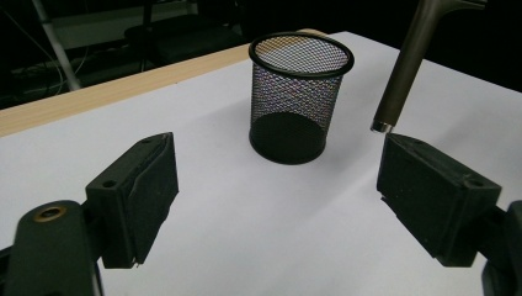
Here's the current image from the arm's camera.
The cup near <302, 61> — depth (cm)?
I'd estimate 27.5 centimetres.
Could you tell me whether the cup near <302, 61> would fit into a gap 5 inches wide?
yes
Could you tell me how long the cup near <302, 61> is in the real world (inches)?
Somewhere around 5.0 inches.
